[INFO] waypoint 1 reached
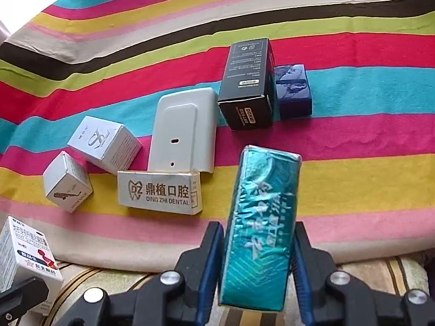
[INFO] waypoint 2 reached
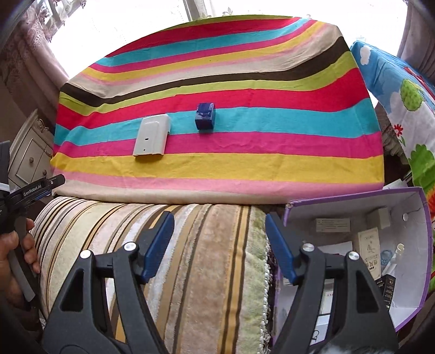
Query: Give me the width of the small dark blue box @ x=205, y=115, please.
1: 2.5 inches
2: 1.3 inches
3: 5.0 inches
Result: 2
